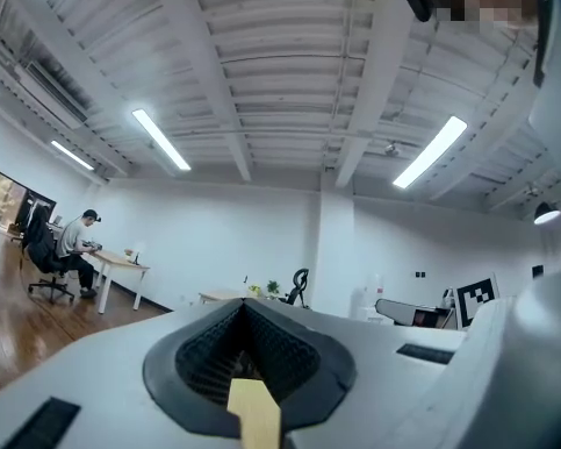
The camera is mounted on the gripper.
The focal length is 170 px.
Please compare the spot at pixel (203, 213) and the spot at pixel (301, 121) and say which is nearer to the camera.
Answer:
The spot at pixel (301, 121).
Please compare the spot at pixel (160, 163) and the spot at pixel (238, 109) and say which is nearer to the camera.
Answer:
The spot at pixel (238, 109).
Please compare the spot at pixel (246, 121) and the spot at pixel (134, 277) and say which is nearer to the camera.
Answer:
The spot at pixel (246, 121).
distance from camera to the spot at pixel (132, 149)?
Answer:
About 269 cm.
